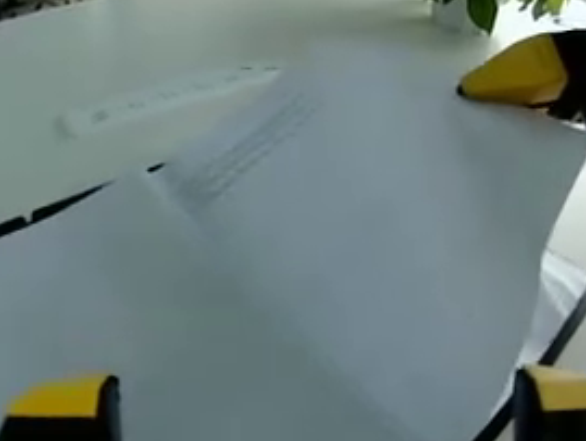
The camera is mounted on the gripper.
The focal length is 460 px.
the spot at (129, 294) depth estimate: 266 millimetres
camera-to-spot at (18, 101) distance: 468 millimetres
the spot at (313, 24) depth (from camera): 724 millimetres
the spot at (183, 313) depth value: 256 millimetres
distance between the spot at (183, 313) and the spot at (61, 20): 739 millimetres
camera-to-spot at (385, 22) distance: 771 millimetres
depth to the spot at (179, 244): 296 millimetres
